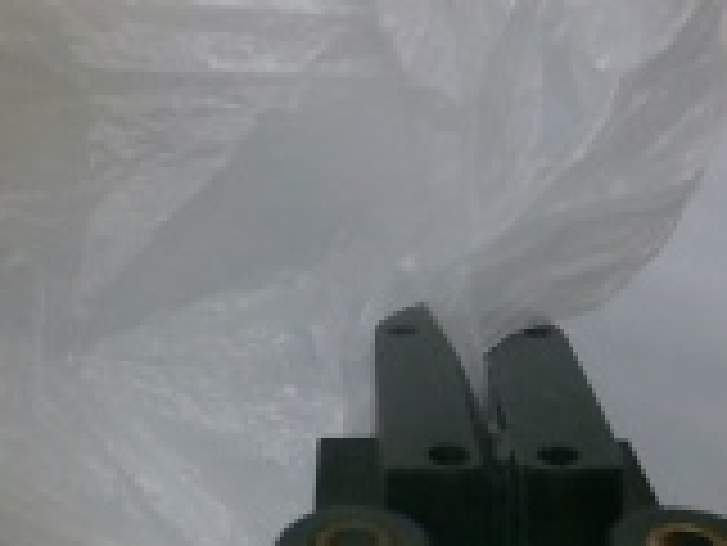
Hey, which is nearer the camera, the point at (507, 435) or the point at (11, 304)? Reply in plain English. Of the point at (507, 435) and the point at (11, 304), the lower depth value goes to the point at (507, 435).
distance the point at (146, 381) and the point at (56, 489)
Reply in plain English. The real-world distance between the point at (146, 381) and the point at (56, 489) is approximately 2.4 cm.
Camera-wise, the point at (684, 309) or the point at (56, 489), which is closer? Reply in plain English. Checking the point at (684, 309) against the point at (56, 489), the one with less depth is the point at (56, 489).
